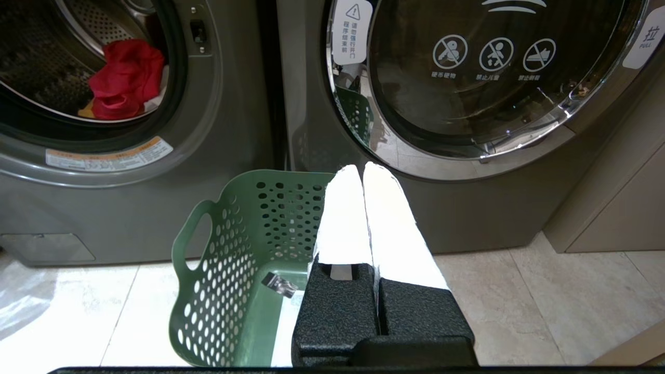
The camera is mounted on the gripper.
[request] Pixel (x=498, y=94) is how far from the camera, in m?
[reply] 0.593
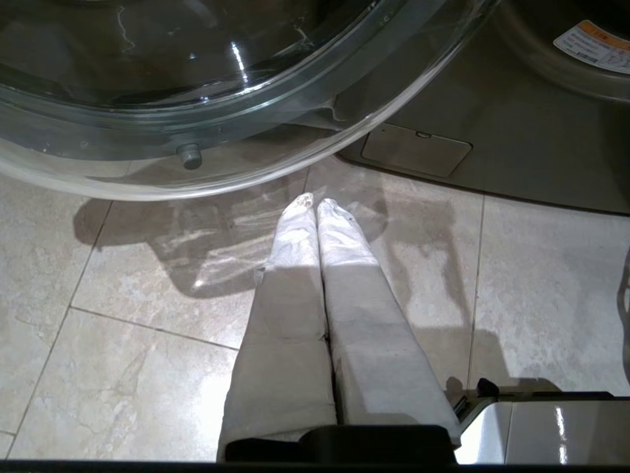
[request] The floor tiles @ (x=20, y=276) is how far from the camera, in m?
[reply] 0.669
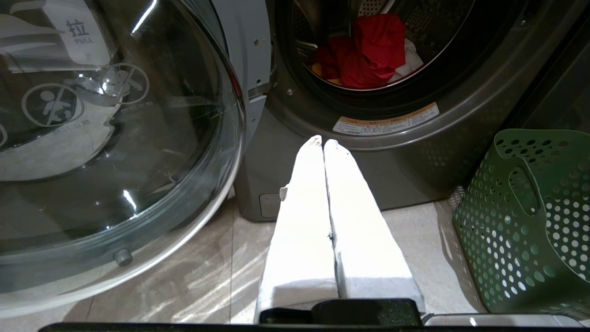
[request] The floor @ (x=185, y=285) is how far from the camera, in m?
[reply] 0.753
